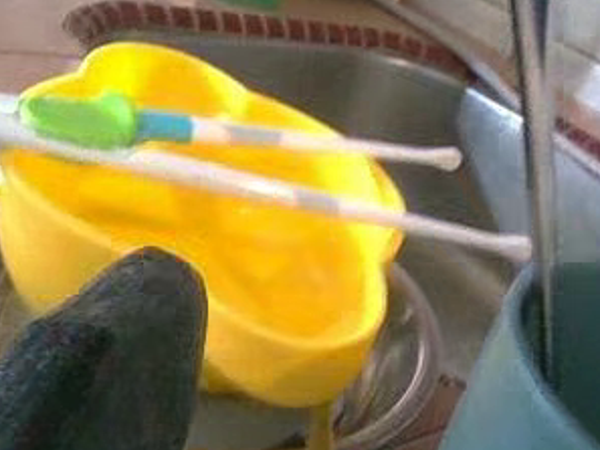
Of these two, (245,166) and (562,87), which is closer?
(245,166)

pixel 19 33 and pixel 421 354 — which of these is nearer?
pixel 421 354

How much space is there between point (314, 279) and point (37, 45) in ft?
0.891

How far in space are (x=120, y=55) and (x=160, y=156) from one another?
0.077m

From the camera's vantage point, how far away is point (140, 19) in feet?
1.793

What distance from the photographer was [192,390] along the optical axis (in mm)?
98

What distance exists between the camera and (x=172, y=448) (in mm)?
91

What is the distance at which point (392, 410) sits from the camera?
0.225 meters

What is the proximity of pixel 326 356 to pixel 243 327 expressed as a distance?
0.018 m

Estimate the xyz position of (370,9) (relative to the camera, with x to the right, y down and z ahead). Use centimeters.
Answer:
(6.4, -19.1, 72.8)

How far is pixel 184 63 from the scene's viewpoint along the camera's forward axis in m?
0.287

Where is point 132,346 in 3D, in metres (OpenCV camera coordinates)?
(-0.016, 0.012, 0.079)

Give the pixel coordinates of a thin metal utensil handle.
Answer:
(534,21)

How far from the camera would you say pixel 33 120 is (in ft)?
0.672

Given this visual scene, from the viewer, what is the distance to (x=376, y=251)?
220 mm

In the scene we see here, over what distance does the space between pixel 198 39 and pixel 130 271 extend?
50.0 centimetres

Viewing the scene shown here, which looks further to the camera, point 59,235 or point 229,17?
point 229,17

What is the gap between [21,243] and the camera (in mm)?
201
